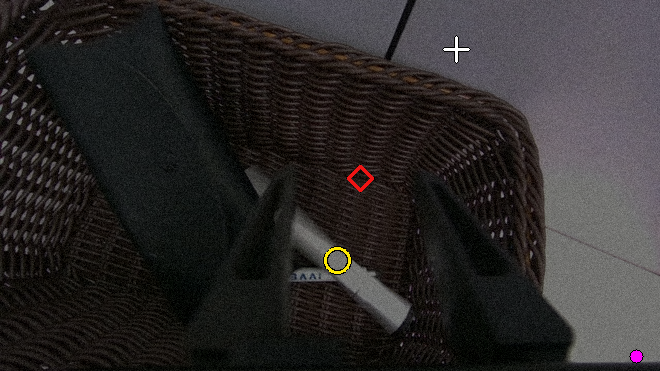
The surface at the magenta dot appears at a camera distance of 25.8 cm.
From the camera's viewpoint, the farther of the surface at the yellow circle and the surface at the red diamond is the surface at the red diamond.
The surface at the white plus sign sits 17.7 cm from the camera.
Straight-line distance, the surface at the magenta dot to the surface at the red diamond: 25.6 cm.
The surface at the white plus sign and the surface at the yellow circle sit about 15.0 cm from each other.
